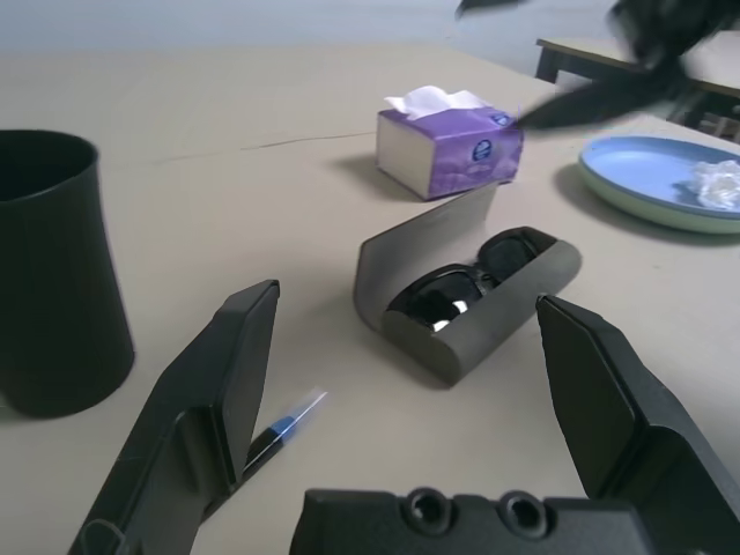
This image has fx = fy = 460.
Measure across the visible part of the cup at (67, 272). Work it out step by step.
True span ≈ 13.6 cm
Edges: (67, 135), (67, 414)
Span in pixels = 414 - 135 = 279 px
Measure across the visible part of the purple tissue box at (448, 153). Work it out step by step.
True span ≈ 14.7 cm
Edges: (377, 155), (520, 152)
Span in pixels = √((520 - 377)² + (155 - 152)²) = 143 px
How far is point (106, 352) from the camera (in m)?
0.227
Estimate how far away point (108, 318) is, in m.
0.221
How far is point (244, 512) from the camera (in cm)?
19.7
